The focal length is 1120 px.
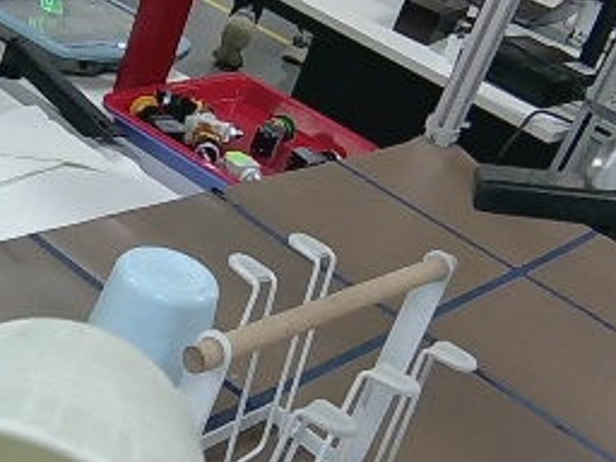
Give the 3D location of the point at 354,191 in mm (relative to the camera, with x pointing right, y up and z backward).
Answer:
(49, 43, -1224)

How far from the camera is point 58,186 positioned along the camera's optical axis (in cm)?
114.7

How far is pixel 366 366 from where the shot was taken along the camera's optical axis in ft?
2.965

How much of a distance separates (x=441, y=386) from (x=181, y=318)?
403 mm

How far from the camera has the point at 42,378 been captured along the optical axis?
6.25 inches

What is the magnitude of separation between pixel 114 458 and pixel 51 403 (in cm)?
1.5

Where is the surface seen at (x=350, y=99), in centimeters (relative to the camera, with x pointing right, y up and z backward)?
(8.0, 25.8, -222.4)

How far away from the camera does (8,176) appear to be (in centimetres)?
112.0

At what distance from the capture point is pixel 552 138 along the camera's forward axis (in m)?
2.017

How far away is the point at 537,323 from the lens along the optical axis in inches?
43.05

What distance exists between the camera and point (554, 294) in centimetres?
117.3

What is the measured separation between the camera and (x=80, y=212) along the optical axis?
111.2 centimetres

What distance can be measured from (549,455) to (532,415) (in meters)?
0.050

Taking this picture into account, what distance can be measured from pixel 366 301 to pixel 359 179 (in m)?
0.649

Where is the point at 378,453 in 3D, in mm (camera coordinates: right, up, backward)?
(45, -144, -736)

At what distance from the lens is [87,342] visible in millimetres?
190

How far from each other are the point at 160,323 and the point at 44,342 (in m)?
0.385
